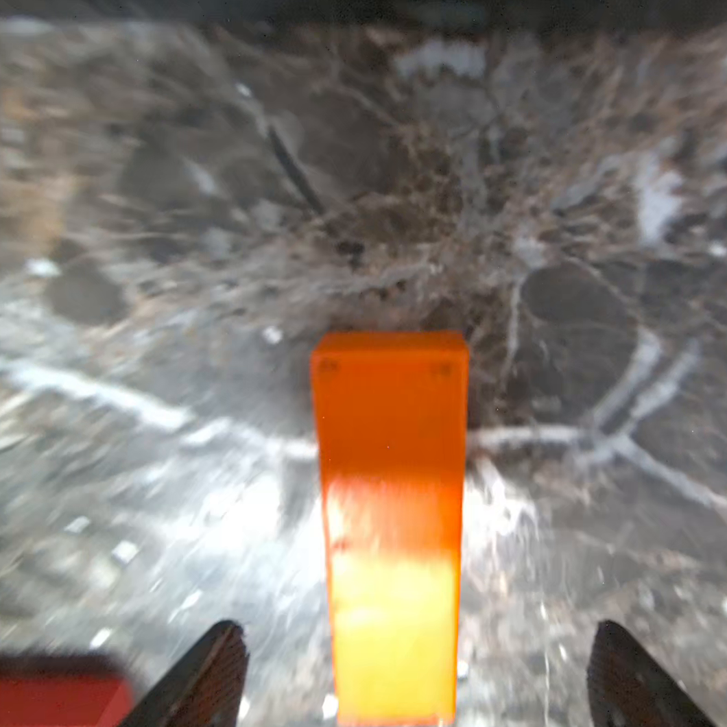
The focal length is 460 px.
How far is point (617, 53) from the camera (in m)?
0.08
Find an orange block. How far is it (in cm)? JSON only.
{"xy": [388, 379], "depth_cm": 8.5}
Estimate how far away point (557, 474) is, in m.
0.11
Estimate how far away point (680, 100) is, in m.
0.08
